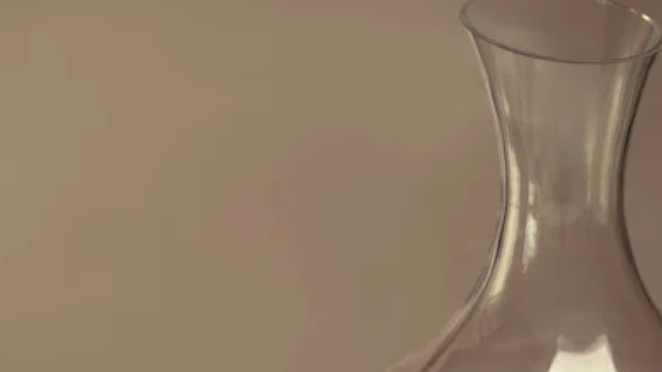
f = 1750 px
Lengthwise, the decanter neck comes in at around 4.5 in.
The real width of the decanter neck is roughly 1.9 in.
